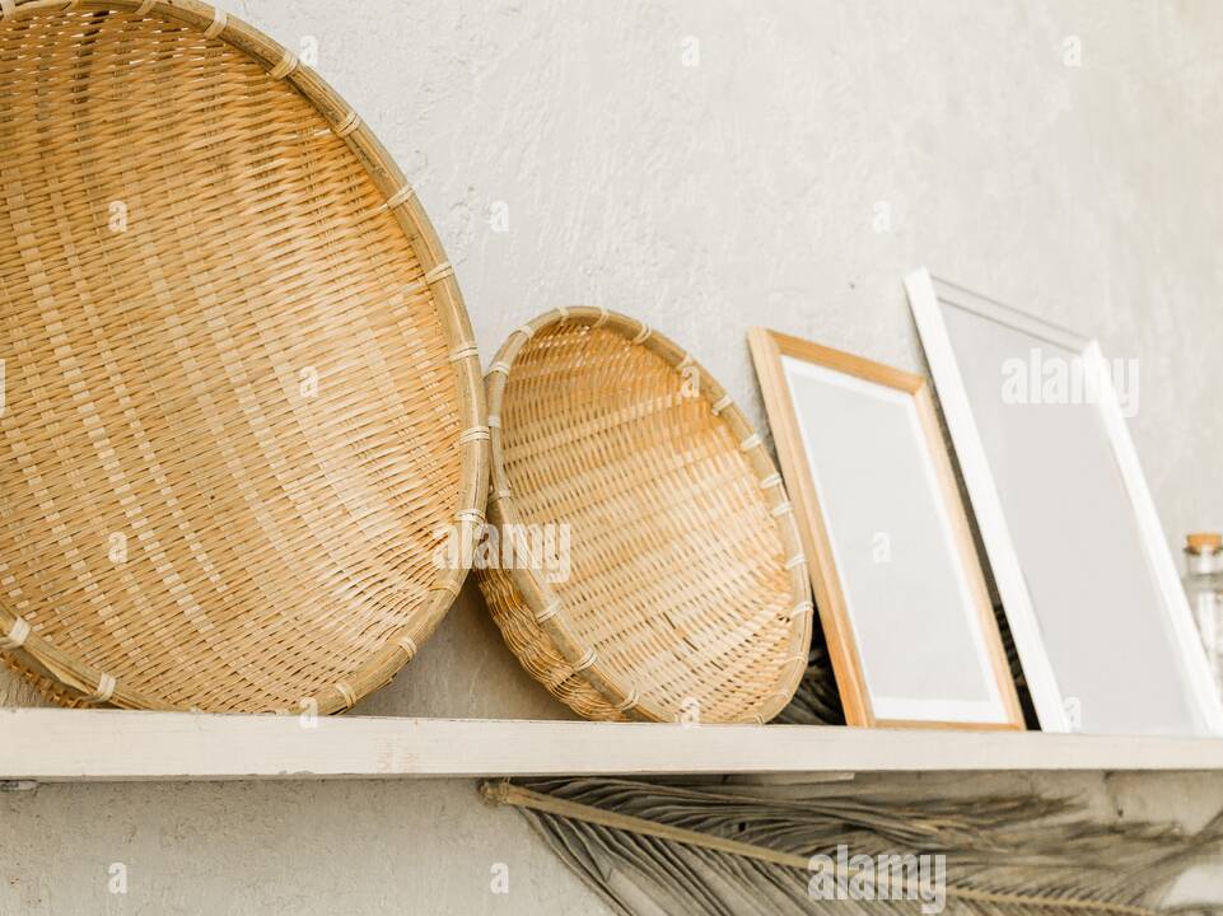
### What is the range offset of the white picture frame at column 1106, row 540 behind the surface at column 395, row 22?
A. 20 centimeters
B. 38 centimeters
B.

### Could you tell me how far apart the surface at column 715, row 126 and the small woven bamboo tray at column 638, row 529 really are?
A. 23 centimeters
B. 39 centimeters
B.

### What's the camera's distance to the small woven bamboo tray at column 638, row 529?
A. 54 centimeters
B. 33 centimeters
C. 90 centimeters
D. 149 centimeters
D.

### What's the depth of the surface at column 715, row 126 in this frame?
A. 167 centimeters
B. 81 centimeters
A.

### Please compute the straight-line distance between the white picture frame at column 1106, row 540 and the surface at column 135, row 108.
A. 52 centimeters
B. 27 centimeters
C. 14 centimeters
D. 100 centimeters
D.

